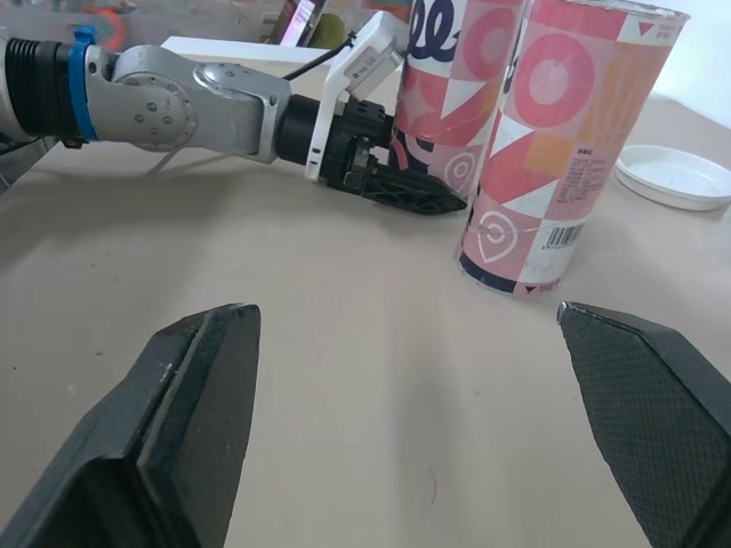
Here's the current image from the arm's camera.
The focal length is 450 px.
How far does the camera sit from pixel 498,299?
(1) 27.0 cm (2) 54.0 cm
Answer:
1
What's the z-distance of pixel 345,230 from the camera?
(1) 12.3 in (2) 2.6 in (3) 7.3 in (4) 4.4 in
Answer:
1
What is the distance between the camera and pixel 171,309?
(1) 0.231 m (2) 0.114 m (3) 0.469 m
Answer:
1
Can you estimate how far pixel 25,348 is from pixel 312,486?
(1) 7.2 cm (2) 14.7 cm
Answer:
2
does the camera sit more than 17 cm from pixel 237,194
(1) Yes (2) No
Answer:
1
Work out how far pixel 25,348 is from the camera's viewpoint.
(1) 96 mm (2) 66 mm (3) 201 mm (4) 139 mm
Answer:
3
